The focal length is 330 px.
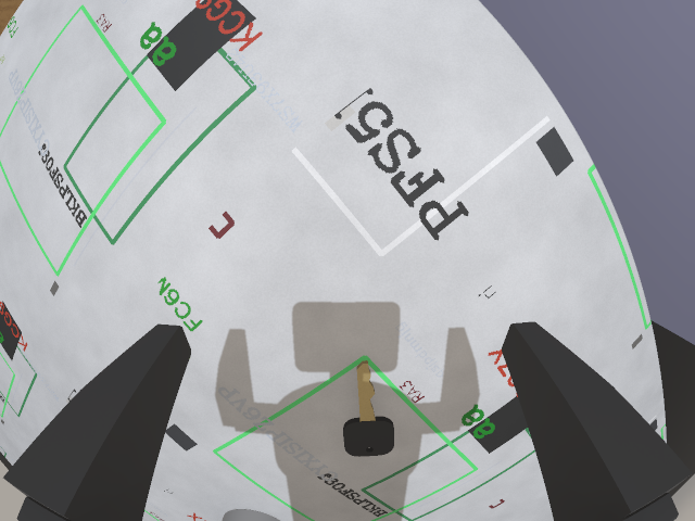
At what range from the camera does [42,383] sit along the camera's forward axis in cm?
15.5

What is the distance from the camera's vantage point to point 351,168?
124 mm

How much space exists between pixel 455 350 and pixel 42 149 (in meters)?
0.24

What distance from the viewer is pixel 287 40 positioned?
112mm

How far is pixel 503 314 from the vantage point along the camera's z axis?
5.39 inches

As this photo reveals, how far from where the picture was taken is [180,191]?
126 millimetres

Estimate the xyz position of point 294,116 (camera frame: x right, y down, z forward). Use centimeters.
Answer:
(-2.1, -5.6, 11.9)

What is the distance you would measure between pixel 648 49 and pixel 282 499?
625 mm

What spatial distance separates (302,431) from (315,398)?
2.4 cm

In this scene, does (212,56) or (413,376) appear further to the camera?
(413,376)

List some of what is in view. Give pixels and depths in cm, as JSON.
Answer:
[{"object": "key", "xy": [367, 427], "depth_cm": 14.7}]

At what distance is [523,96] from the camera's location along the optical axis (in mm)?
115

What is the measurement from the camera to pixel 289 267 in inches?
5.24

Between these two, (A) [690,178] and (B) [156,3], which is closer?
(B) [156,3]

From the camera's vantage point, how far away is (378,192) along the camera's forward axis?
126 mm

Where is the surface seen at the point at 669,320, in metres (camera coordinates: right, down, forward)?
(0.808, 0.151, 0.531)

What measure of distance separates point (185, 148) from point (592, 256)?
19.5 cm

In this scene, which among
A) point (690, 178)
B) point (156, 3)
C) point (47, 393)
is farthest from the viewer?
point (690, 178)
